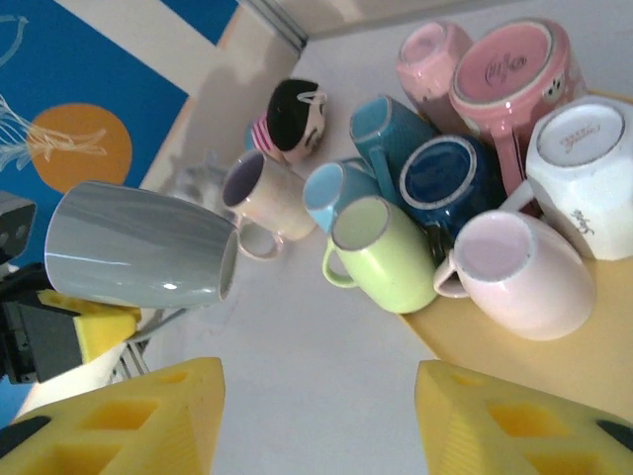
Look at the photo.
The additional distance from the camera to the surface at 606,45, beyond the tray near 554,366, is 0.072 metres.
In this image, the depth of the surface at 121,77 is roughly 0.667 metres.
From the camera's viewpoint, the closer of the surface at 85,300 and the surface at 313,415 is the surface at 85,300.
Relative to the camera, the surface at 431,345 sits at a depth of 0.361 metres.
